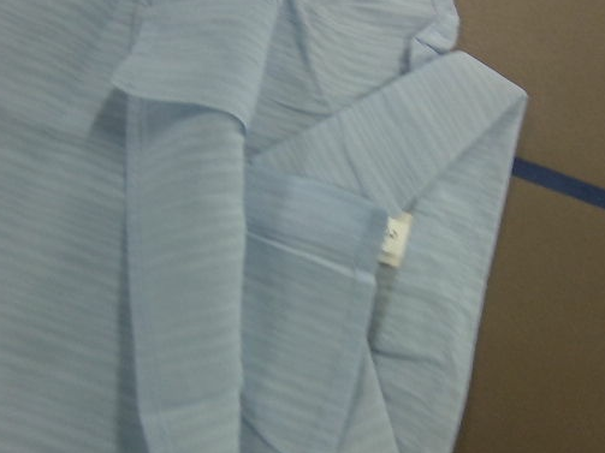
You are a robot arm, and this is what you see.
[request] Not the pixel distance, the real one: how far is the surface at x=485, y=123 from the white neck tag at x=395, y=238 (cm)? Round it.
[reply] 7 cm
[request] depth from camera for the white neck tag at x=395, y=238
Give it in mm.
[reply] 246 mm
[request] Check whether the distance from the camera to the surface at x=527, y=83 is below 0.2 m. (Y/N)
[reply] N
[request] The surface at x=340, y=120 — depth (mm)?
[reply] 253 mm
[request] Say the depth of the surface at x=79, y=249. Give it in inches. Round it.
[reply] 9 in
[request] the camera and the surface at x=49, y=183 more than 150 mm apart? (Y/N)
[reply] Y
